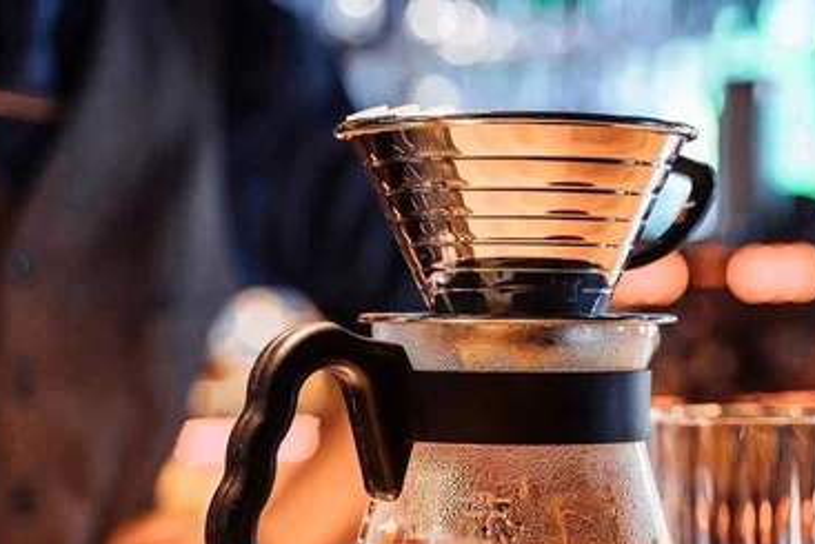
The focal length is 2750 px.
1. How far into the scene is the pour-over coffee dripper located at (491, 451), counting from the camera? Answer in centimetres. A rough figure will do. Just the number.
91
2. From where this photo was taken, how far away is the dripper rim located at (476, 118)? Answer in centimetres. A rough figure will do. Just the number.
88
3. Report the point-to-point distance between the dripper rim located at (476, 118) and the metal cone dripper located at (525, 205). Answer in centimetres. A rough figure will do. Just the number.
4
4. the depth at the metal cone dripper located at (525, 205)? Answer in centimetres. A rough figure will do. Just the number.
90
5. what depth is the surface at (425, 123) at
Answer in centimetres. A rough figure will do. Just the number.
89
